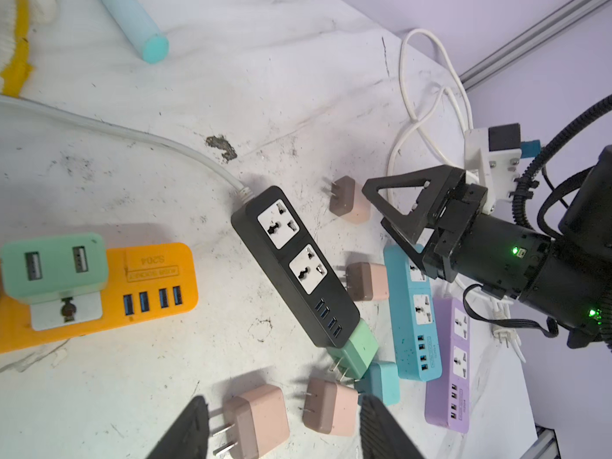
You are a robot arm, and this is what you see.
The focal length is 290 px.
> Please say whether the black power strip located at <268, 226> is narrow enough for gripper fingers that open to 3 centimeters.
No.
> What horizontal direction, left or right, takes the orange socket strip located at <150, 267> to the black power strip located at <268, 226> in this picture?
Right.
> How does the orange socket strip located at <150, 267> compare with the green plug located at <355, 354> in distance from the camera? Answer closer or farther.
Closer.
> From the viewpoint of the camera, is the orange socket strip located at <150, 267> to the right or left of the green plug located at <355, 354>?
Left.
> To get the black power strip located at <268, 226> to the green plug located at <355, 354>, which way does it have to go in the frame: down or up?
Down.
